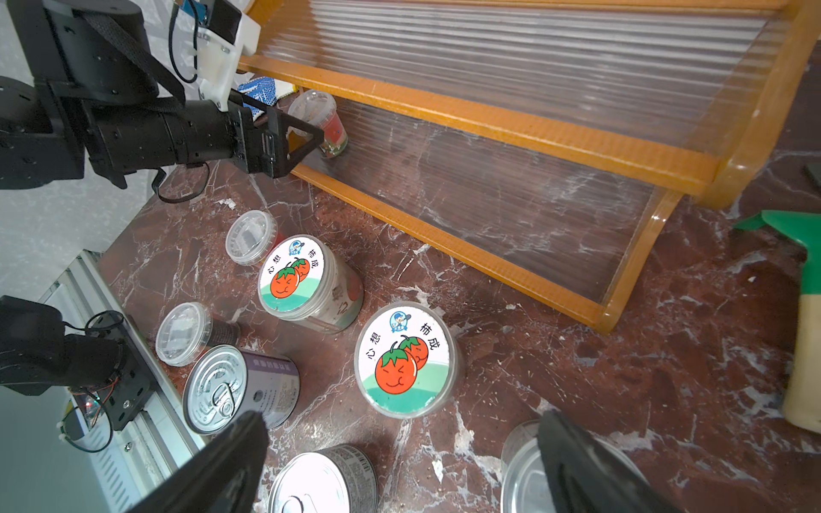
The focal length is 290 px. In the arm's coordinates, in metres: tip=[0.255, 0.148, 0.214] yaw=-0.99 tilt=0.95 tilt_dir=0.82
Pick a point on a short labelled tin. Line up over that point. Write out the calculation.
Short labelled tin: at (237, 381)
Spot straight below the gripper: (469, 412)
Gap right in the picture ≈ -0.205 m
Gap up in the picture ≈ 0.022 m
Picture right, in the arm's axes = (cos(yaw), sin(yaw)) = (cos(-0.99), sin(-0.99)) = (0.549, -0.836)
Picture up, in the arm's axes = (-sin(yaw), cos(yaw)) = (0.836, 0.549)
Move = gap right * picture right + gap up * picture up = -0.205 * (0.549, -0.836) + 0.022 * (0.836, 0.549) = (-0.094, 0.183) m
Goal = tip + move = (0.255, 0.148) + (-0.094, 0.183) = (0.161, 0.331) m
Distance to move = sqrt((-0.094)^2 + 0.183^2) = 0.206 m
Lined up to begin with (within 0.02 m)? 0.206 >= 0.02, so no
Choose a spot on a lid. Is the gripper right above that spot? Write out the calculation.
Lid: at (252, 234)
Spot straight below the gripper: (469, 412)
Gap right in the picture ≈ -0.251 m
Gap up in the picture ≈ 0.188 m
Picture right, in the arm's axes = (cos(yaw), sin(yaw)) = (cos(-0.99), sin(-0.99)) = (0.549, -0.836)
Picture up, in the arm's axes = (-sin(yaw), cos(yaw)) = (0.836, 0.549)
Move = gap right * picture right + gap up * picture up = -0.251 * (0.549, -0.836) + 0.188 * (0.836, 0.549) = (0.019, 0.313) m
Goal = tip + move = (0.255, 0.148) + (0.019, 0.313) = (0.274, 0.461) m
Distance to move = sqrt(0.019^2 + 0.313^2) = 0.314 m
Lined up (within 0.02 m)? 0.314 >= 0.02, so no
